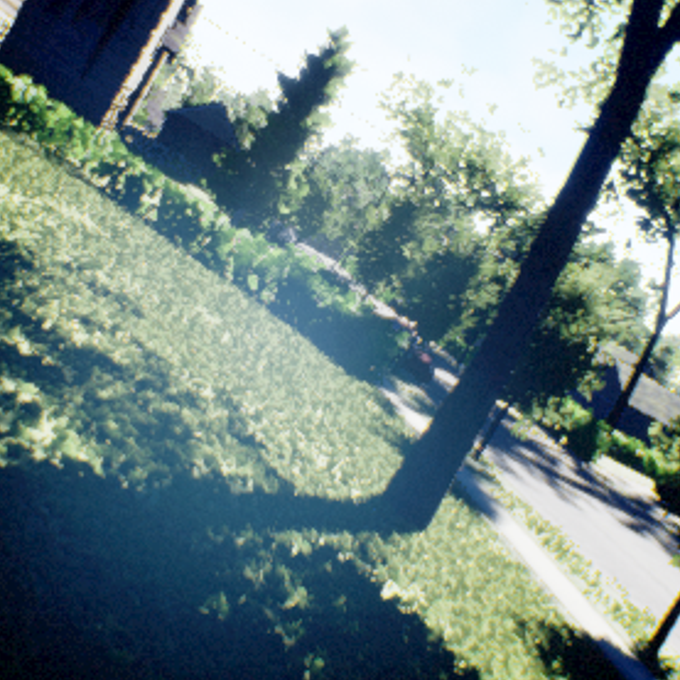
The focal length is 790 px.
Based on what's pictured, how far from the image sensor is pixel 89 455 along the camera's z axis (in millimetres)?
6275

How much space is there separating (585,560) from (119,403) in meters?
13.5

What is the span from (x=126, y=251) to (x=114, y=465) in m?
10.5

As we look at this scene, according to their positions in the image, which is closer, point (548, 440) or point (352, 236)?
point (548, 440)

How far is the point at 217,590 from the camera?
5650 millimetres

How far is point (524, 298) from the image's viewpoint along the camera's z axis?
39.3ft

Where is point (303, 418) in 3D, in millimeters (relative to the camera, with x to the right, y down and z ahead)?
(-658, 1250, 13518)

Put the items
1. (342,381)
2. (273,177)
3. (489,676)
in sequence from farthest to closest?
(273,177)
(342,381)
(489,676)

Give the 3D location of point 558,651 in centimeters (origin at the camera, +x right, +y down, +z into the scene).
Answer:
(296, 419, 1160)

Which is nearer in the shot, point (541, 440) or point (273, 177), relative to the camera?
point (541, 440)

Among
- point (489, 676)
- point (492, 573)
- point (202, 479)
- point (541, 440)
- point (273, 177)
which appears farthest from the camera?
point (273, 177)

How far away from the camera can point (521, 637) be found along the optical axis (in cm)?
1105

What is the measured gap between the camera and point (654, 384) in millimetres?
56674

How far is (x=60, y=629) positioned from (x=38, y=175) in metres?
14.8

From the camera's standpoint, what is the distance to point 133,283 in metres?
13.5

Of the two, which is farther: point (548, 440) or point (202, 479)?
point (548, 440)

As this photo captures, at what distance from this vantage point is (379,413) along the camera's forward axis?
20.6 m

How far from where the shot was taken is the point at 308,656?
5.91 m

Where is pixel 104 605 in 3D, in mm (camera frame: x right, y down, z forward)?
(-1383, 1509, 4720)

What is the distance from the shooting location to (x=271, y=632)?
18.7 ft

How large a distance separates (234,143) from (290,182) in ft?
24.3

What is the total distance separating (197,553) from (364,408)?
13385mm

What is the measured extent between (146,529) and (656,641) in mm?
12275
